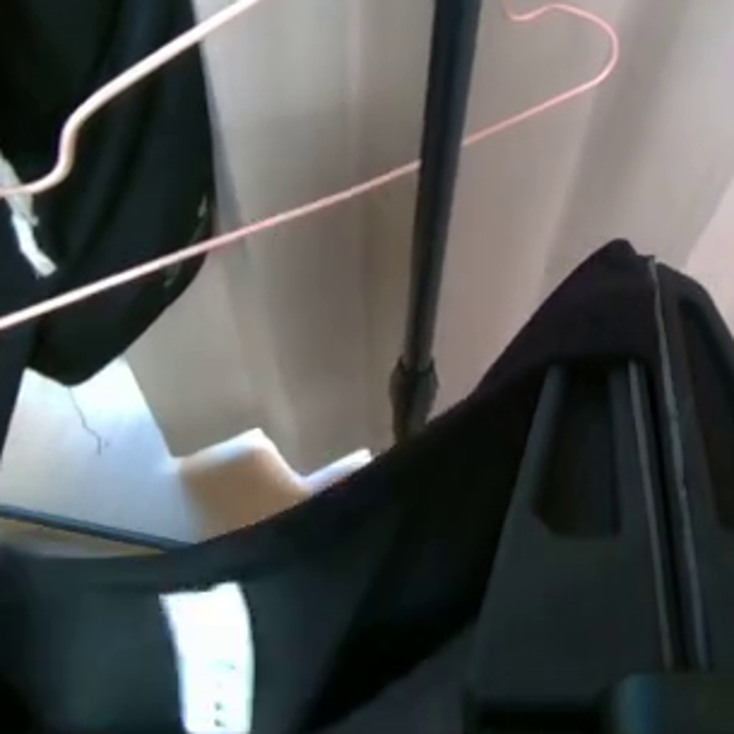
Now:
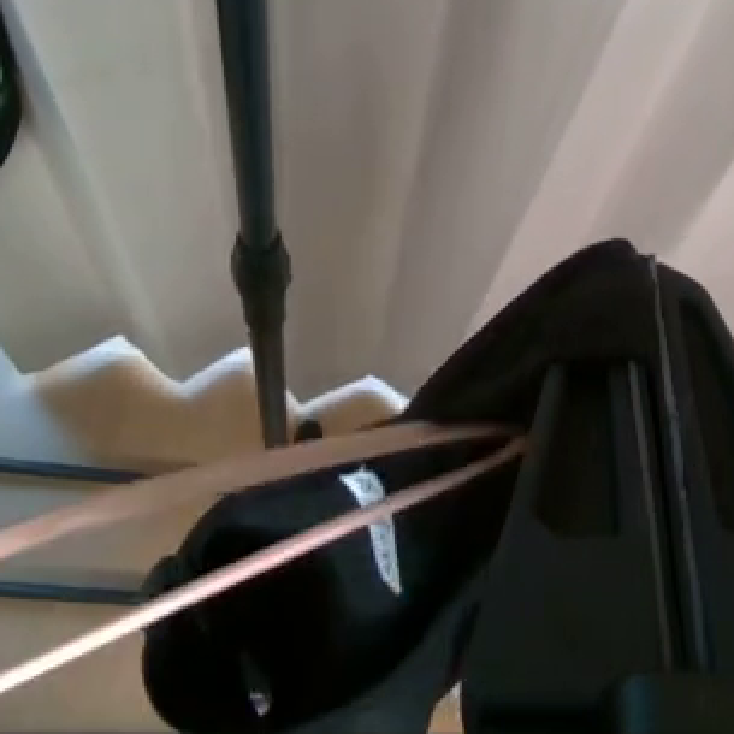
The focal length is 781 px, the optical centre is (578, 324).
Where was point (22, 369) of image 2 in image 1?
[174, 453]
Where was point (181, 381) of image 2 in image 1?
[304, 475]
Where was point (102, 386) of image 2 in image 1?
[235, 474]
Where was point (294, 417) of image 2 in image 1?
hidden
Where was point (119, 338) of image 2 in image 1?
[257, 430]
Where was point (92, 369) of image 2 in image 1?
[230, 457]
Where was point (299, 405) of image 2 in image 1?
hidden
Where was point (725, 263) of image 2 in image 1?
out of view
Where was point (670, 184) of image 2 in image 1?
out of view
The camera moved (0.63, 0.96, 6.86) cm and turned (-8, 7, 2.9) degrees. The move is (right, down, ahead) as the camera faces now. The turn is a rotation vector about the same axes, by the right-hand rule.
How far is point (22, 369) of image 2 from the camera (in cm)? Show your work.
In image 1: (174, 453)
Lens distortion: too large to triangulate
Estimated depth ≈ 111.4 cm
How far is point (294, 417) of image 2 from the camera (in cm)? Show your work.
In image 1: hidden, so can't triangulate
Estimated depth ≈ 125.5 cm
